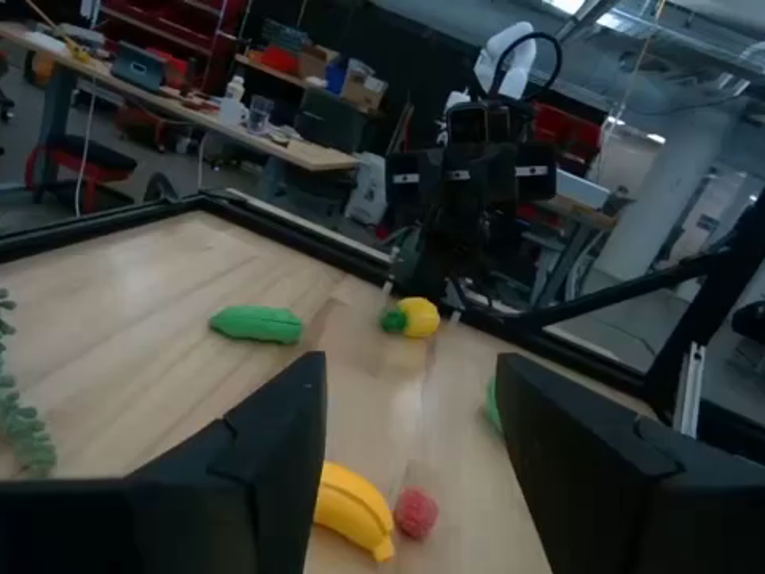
Operator: My fingers vs the banana: how far apart, left to right, in metres? Answer in a sentence.
Robot: Laterally, the banana lies away from the gripper tips by 0.020 m to the left.
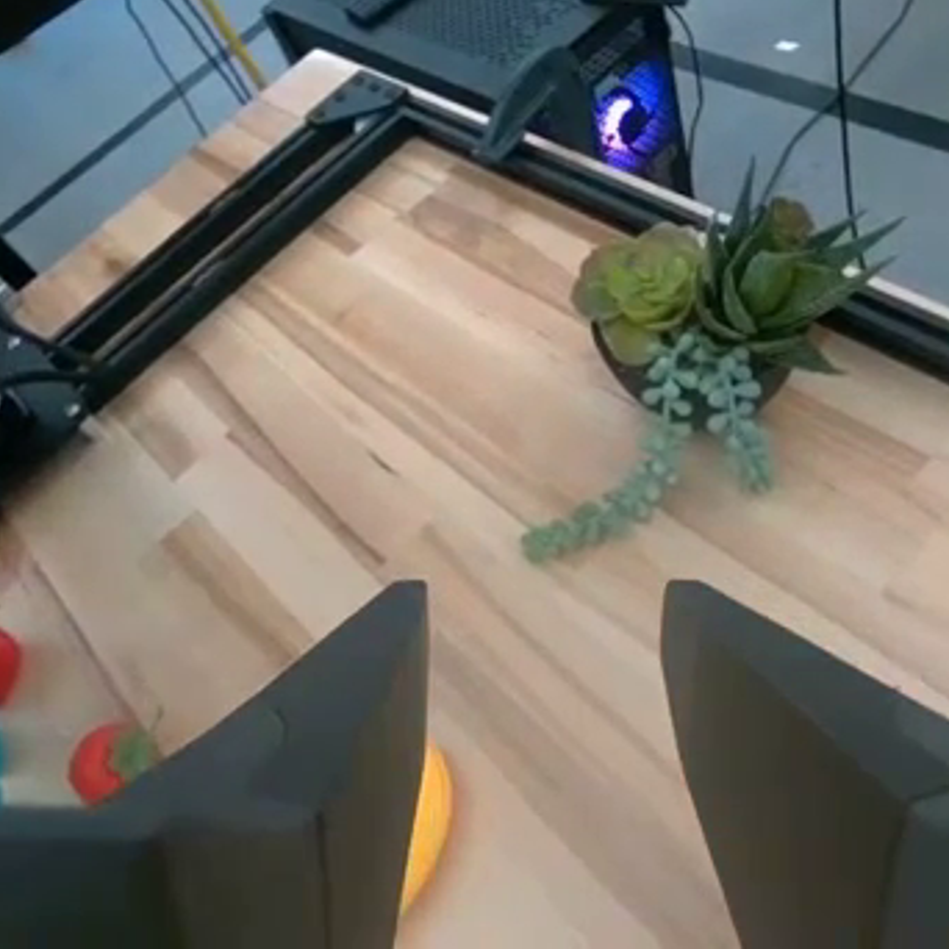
Operator: My fingers vs the leafy plant at (720,312): how far apart, left to right, in metres? Answer in a sentence.
Robot: Laterally, the leafy plant at (720,312) lies away from the gripper tips by 0.095 m to the right.
